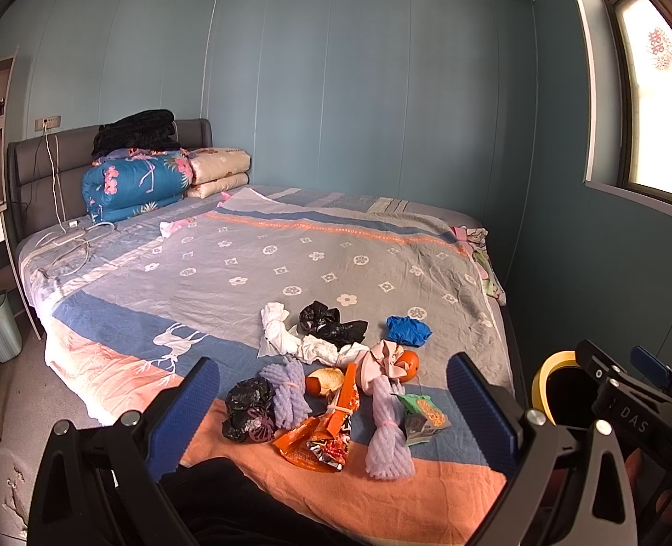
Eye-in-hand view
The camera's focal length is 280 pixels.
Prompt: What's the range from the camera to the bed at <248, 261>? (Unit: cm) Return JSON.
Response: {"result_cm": 78.2}

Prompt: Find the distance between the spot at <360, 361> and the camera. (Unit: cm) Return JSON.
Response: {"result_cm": 39.2}

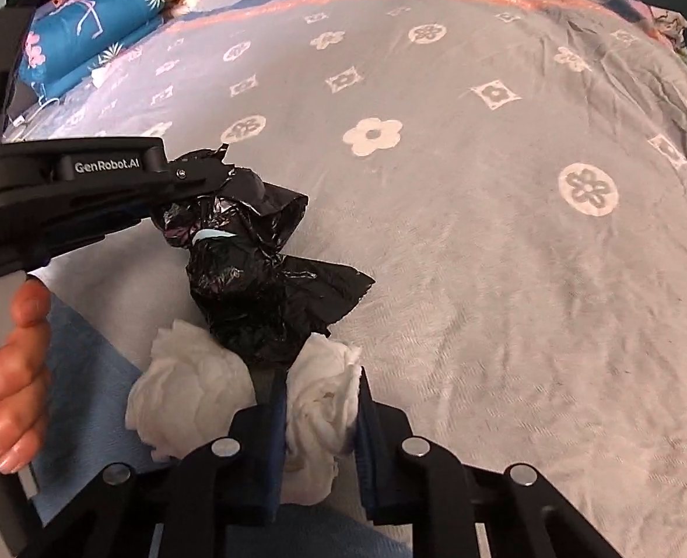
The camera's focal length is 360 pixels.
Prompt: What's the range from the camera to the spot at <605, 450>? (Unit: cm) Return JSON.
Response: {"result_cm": 10.7}

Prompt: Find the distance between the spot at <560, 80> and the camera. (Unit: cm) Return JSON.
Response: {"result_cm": 24.5}

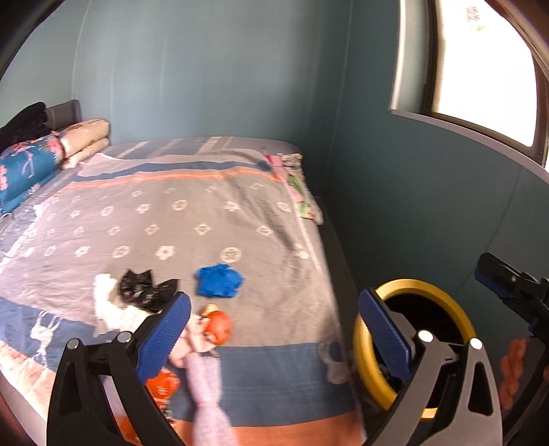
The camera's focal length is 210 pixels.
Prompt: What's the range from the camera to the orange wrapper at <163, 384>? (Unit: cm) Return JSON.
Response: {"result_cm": 18.9}

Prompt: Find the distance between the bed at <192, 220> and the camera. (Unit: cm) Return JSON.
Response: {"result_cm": 54.4}

